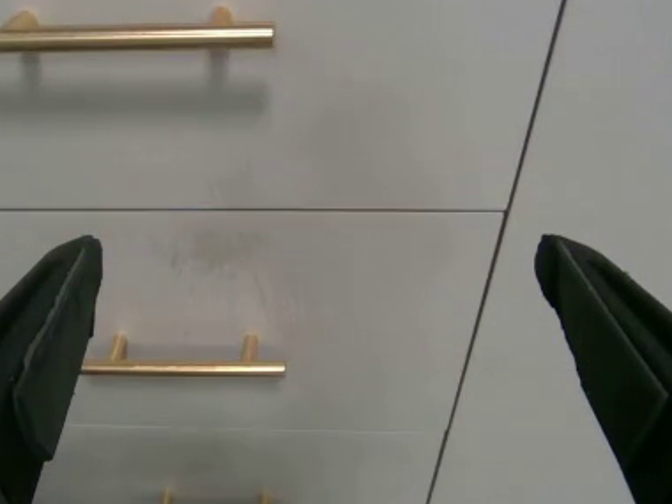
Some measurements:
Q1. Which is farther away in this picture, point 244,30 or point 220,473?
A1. Point 220,473.

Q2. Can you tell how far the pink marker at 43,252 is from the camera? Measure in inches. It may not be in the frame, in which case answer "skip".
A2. skip

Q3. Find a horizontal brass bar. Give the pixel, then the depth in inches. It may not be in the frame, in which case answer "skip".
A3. 108,36, 9.1 in

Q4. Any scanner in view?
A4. No.

